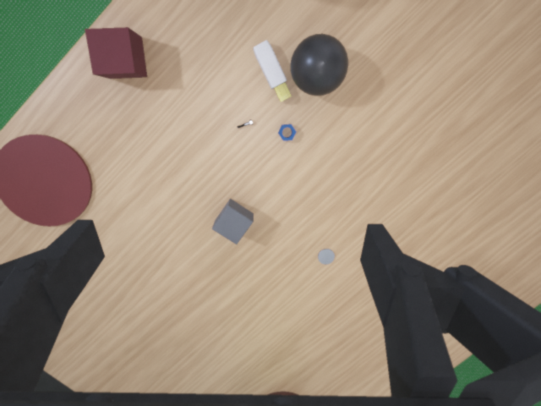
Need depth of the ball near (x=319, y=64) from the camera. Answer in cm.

27.5 centimetres

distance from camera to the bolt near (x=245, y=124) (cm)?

33.2 centimetres

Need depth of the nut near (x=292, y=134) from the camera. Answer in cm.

33.2 centimetres

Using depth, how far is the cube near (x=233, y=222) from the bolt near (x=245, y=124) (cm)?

9.9 centimetres

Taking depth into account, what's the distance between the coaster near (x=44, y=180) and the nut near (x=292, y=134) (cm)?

25.9 centimetres

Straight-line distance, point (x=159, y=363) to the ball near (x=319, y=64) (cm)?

38.5 centimetres

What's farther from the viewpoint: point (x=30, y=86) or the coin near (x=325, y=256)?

point (x=30, y=86)

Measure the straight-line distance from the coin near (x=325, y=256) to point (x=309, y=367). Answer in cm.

15.5 centimetres

